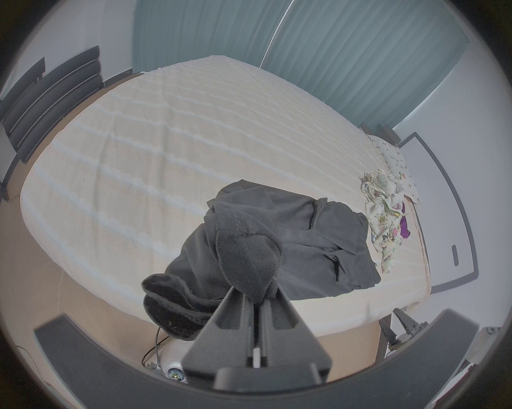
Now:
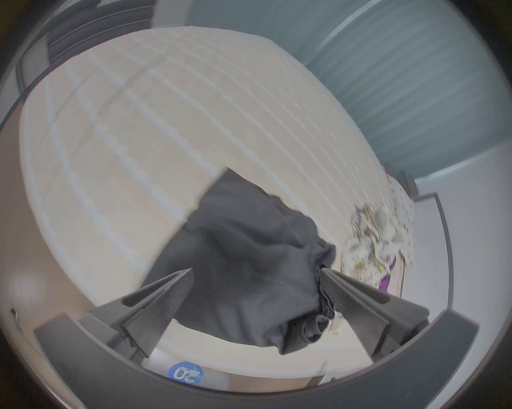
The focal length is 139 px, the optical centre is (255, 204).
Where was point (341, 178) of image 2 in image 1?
[341, 162]
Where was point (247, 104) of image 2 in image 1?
[265, 136]
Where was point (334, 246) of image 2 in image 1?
[361, 213]
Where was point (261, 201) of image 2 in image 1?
[319, 205]
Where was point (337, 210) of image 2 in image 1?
[350, 188]
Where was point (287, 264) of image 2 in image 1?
[346, 235]
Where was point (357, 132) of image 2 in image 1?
[331, 111]
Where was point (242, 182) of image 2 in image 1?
[302, 198]
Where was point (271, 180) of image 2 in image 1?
[310, 188]
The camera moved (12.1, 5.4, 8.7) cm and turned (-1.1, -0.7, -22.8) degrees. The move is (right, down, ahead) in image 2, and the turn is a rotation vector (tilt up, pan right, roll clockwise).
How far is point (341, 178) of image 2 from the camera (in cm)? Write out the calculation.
Same point in image 1: (341, 162)
Lens distortion: too large to triangulate
Depth by eye: about 39.2 cm
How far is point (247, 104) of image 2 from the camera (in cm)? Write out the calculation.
Same point in image 1: (265, 136)
Lens distortion: too large to triangulate
Depth by eye: about 26.9 cm
